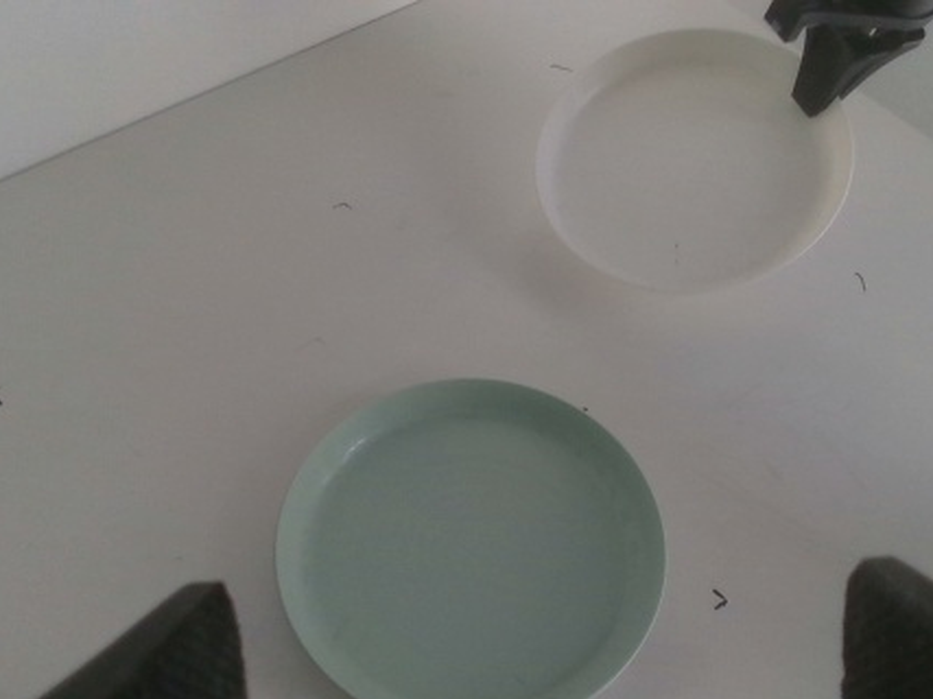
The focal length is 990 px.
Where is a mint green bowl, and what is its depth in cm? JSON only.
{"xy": [470, 551], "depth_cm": 51.6}
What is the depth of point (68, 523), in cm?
50.8
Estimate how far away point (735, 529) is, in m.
0.541
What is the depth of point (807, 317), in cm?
64.1
